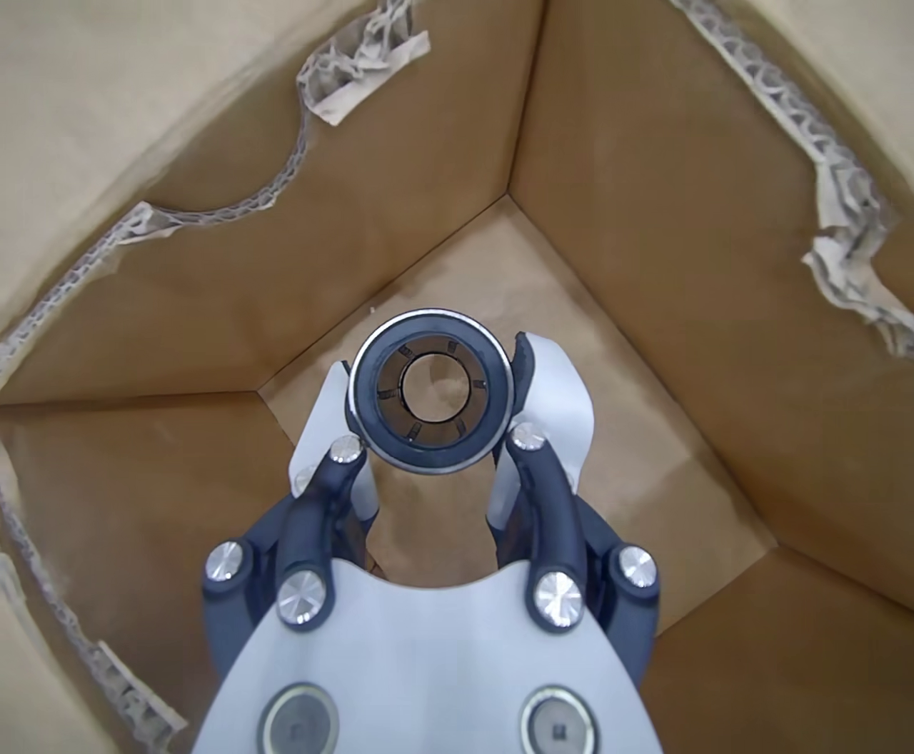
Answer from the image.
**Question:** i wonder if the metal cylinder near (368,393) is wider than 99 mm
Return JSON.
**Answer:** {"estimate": false}

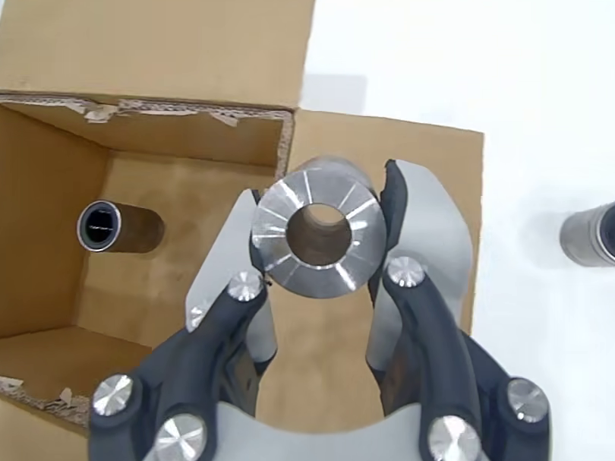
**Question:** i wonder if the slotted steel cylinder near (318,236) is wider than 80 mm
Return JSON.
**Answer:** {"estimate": false}

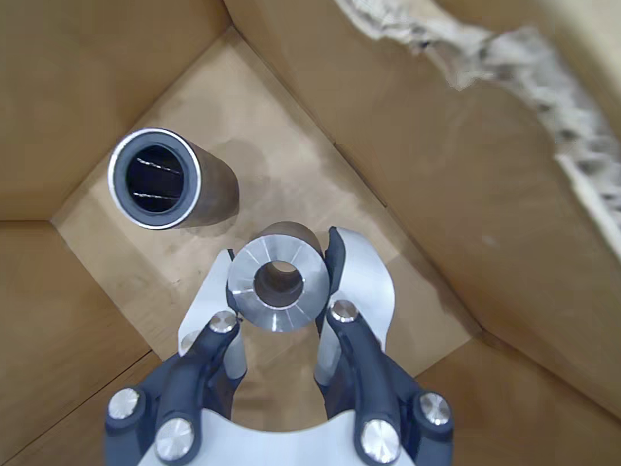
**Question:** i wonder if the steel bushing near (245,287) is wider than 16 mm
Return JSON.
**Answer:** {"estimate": true}

